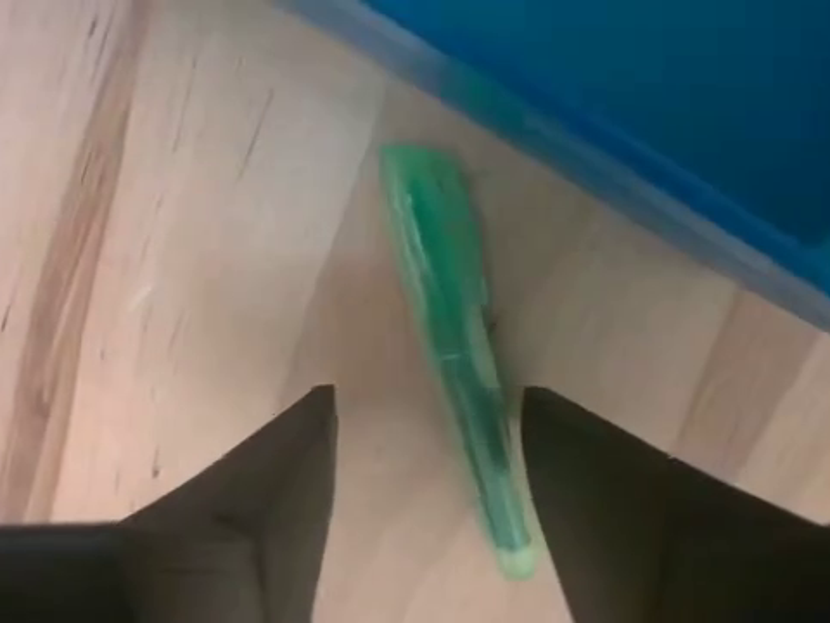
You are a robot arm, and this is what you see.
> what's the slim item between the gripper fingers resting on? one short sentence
It's resting on a light wooden surface.
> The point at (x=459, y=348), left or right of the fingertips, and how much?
right: 0.5 cm
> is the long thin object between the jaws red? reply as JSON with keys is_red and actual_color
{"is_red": false, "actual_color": "green"}
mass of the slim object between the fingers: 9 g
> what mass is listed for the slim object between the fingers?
9 g
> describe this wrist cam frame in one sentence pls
A slim green object lies on a light wood surface between two dark gripper fingers, with part of a blue bin-like object at the top right.
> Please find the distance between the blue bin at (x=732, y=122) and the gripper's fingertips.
7.7 cm
